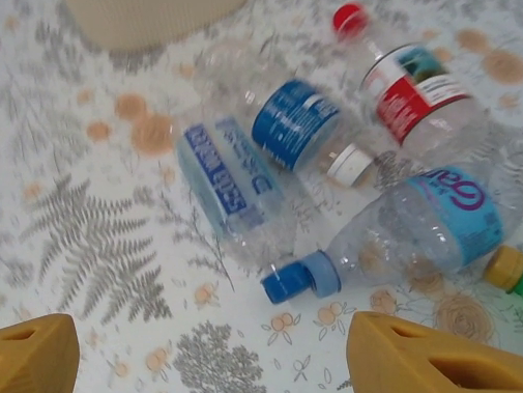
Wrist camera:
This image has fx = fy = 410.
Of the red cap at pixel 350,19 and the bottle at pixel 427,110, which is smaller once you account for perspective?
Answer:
The red cap.
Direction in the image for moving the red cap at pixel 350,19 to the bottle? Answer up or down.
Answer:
Down.
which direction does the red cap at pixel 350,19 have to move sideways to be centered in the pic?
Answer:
Left.
